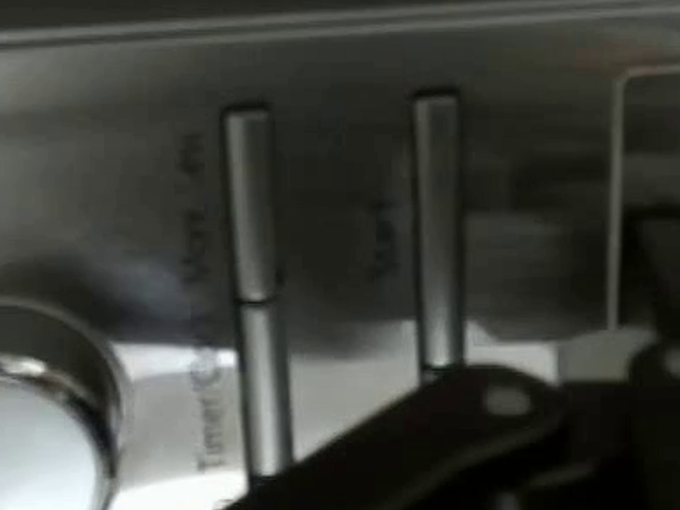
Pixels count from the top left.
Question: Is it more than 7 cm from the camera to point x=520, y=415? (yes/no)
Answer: yes

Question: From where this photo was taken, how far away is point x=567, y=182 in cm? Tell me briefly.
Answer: Close to 15.2 cm.

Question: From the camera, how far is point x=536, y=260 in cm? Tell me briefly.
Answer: Around 15.6 cm.

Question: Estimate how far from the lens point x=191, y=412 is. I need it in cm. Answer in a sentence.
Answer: It's 15.4 cm away.

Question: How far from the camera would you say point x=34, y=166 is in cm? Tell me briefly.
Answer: About 13.9 cm from the camera.

